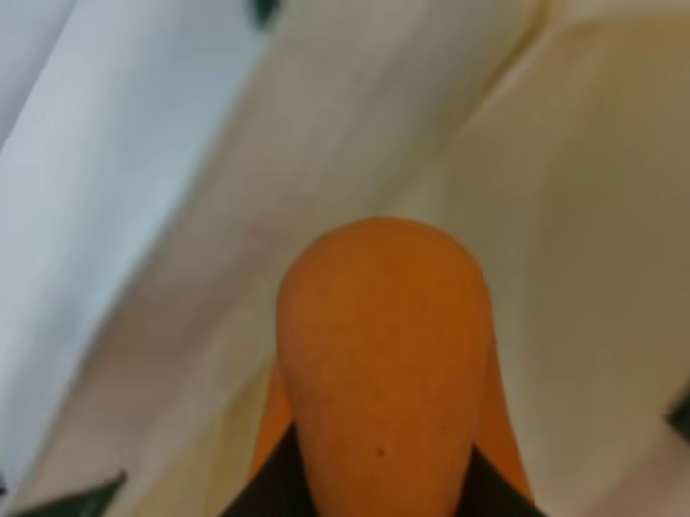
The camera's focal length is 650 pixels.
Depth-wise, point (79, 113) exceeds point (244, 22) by 9.7 cm.
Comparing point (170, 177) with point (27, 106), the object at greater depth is point (27, 106).
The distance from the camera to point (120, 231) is 46.4 cm.
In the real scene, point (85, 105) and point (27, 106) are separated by 9.2 cm, point to point.
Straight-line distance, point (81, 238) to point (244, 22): 20.0 cm.
